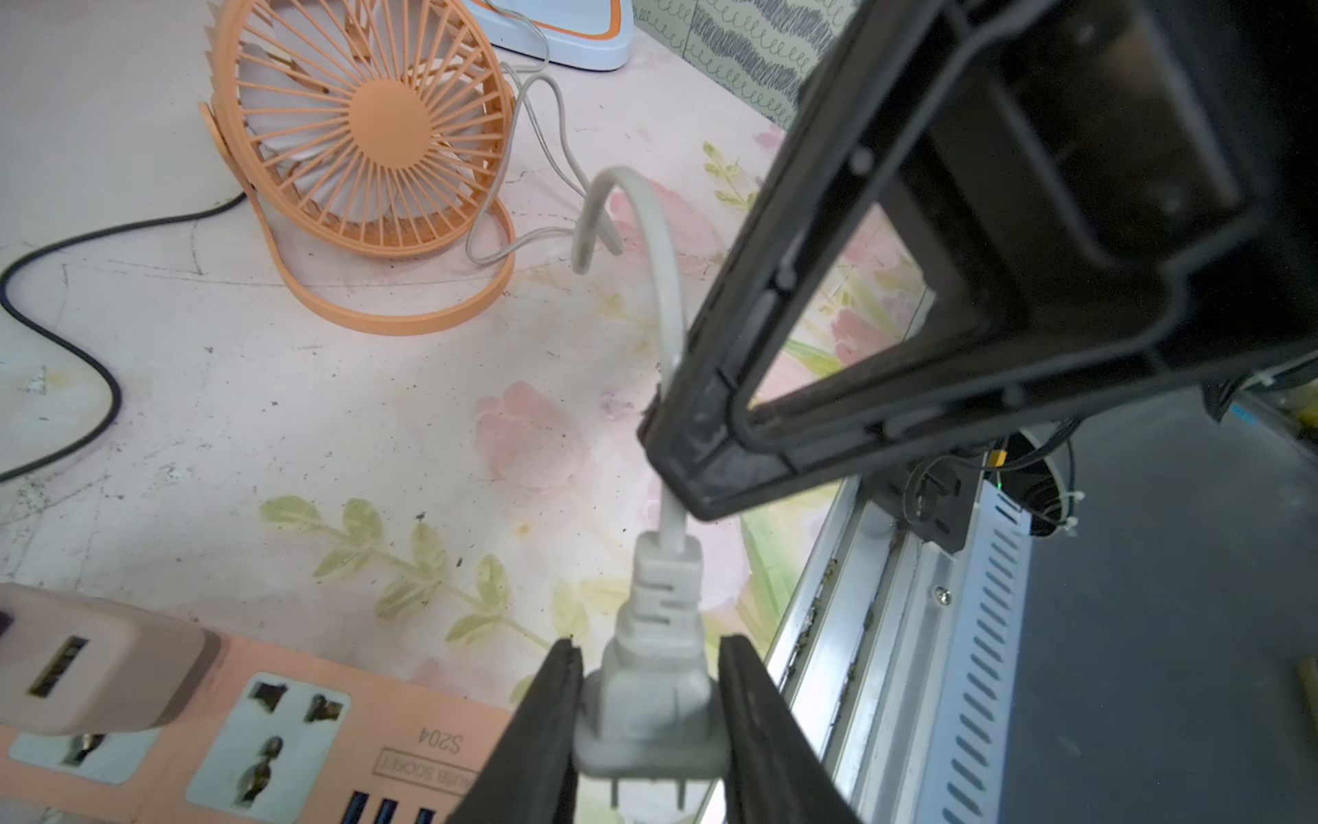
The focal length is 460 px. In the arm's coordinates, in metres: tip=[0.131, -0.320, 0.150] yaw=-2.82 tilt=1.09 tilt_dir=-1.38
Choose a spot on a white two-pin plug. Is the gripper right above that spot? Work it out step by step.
White two-pin plug: pixel (651, 702)
Going straight down, the gripper lands at: (650, 663)
Error right in the picture ≈ -0.003 m
Error up in the picture ≈ -0.008 m
Picture right, in the arm's axes = (cos(yaw), sin(yaw)) = (cos(-2.82), sin(-2.82)) = (-0.949, -0.316)
Picture up, in the arm's axes = (-sin(yaw), cos(yaw)) = (0.316, -0.949)
Move = error right * picture right + error up * picture up = -0.003 * (-0.949, -0.316) + (-0.008) * (0.316, -0.949) = (0.000, 0.009) m
Goal = tip + move = (0.131, -0.320) + (0.000, 0.009) = (0.131, -0.311) m
Distance to move = sqrt(0.000^2 + 0.009^2) = 0.009 m
Lined up (within 0.02 m)? 0.009 < 0.02, so yes
